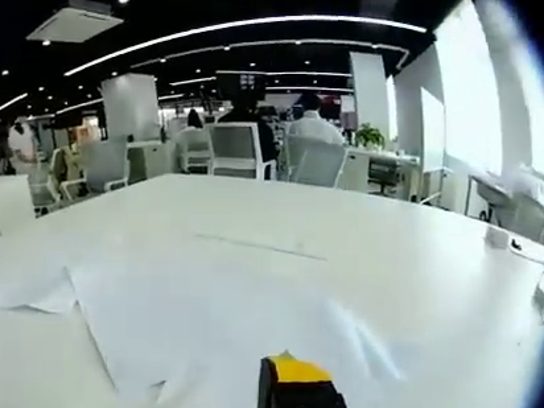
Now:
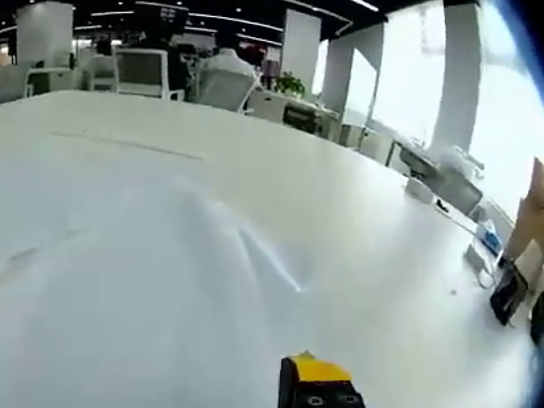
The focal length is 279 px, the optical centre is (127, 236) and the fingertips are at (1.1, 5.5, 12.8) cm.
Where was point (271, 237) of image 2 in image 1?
[380, 330]
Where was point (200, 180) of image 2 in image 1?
[314, 277]
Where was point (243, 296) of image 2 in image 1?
[365, 391]
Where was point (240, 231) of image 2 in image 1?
[356, 329]
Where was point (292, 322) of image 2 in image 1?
[397, 407]
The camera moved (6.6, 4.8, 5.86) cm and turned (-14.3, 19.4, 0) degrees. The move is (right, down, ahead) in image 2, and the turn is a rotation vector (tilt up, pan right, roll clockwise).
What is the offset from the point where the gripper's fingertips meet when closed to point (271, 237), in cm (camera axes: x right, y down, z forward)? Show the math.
Match in image 1: (380, 330)
Lens distortion: too large to triangulate
Estimated depth ≈ 24.8 cm
Right of the camera ≈ 14.2 cm
Down from the camera ≈ 0.1 cm
From the fingertips = (right, down, depth) - fingertips = (14.2, 0.1, 24.8) - (1.1, 5.5, 12.8) = (13.1, -5.4, 12.0) cm
Between the fingers? no
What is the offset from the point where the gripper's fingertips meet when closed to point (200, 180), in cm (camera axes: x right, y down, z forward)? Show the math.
Match in image 1: (314, 277)
Lens distortion: too large to triangulate
Estimated depth ≈ 34.3 cm
Right of the camera ≈ 9.3 cm
Down from the camera ≈ -7.2 cm
From the fingertips = (right, down, depth) - fingertips = (9.3, -7.2, 34.3) - (1.1, 5.5, 12.8) = (8.2, -12.7, 21.5) cm
Between the fingers? no
